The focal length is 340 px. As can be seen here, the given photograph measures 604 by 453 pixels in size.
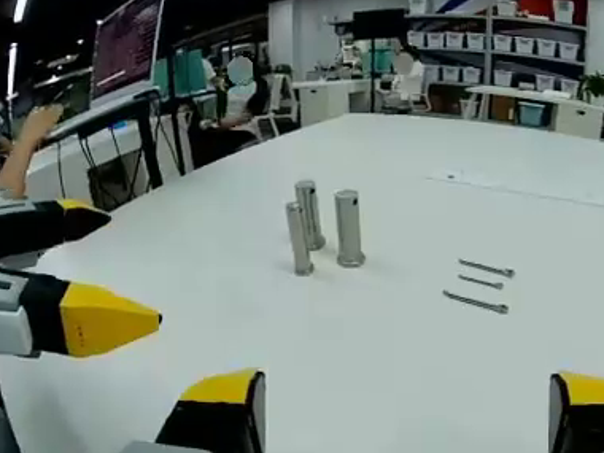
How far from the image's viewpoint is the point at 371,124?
0.92 metres

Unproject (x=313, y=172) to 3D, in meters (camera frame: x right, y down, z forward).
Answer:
(0.018, -0.089, 0.550)

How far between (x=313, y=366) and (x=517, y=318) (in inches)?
5.79

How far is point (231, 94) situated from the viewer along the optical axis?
2490 millimetres

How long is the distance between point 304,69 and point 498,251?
6.62 metres

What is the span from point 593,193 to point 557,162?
165mm

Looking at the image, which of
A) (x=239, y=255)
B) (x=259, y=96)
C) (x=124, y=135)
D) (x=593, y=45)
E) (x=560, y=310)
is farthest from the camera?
(x=593, y=45)

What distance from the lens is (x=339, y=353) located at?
0.20 meters

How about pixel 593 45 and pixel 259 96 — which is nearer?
pixel 259 96

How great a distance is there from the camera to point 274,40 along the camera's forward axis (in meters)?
5.91

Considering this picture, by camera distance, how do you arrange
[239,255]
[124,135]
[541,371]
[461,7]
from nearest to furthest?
[541,371], [239,255], [124,135], [461,7]

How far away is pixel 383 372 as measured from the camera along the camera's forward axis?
18.4 centimetres

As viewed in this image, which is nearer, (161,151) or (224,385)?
(224,385)

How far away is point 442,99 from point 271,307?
5.24m

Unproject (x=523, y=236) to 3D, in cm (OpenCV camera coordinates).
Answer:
(22.8, 1.0, 29.5)

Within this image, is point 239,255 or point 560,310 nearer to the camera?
point 560,310

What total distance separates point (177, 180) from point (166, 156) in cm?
153.3

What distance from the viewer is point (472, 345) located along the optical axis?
0.19 meters

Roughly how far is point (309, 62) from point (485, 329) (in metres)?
6.67

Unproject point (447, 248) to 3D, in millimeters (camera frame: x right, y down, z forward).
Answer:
(137, 21, 296)

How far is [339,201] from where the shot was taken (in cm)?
27.0

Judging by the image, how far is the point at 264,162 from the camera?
0.64 m

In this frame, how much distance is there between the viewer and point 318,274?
0.29 m
